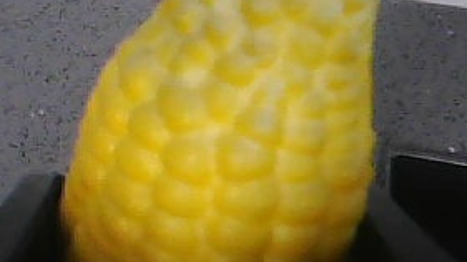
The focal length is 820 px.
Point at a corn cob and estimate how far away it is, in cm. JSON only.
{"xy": [218, 184], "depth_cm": 8.9}
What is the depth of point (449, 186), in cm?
44.2
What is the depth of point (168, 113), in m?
0.092
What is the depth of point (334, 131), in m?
0.094
